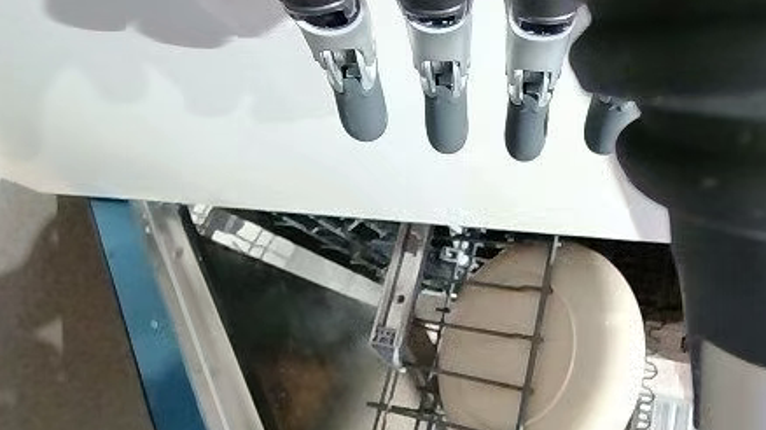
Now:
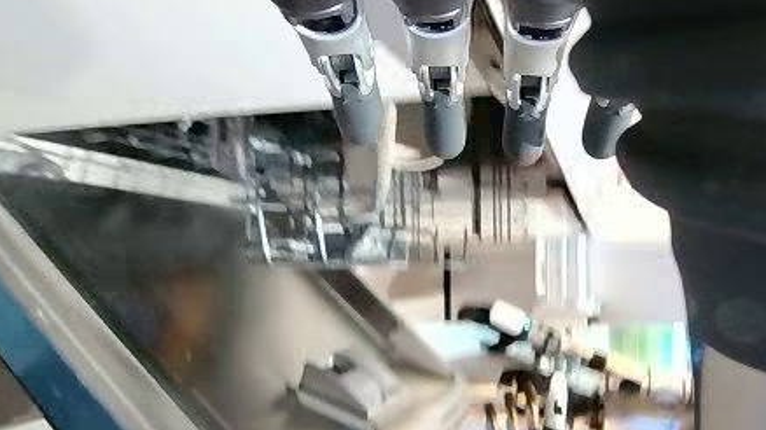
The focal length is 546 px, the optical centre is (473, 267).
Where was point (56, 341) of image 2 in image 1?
[201, 399]
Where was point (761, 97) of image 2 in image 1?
on the gripper
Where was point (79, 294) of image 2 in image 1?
[234, 358]
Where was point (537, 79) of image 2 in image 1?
on the gripper
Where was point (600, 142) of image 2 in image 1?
on the gripper
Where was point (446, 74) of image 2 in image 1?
on the gripper
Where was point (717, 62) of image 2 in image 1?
on the gripper
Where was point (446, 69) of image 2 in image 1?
on the gripper
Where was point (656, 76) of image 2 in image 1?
on the gripper
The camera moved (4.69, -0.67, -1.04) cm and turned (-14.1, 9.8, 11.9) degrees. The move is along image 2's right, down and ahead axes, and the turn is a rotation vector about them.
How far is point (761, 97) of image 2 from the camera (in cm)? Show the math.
In image 1: it moves with the camera, so can't triangulate
Estimated depth ≈ 5.0 cm
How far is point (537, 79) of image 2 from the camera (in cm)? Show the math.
In image 1: it moves with the camera, so can't triangulate
Estimated depth ≈ 16.0 cm
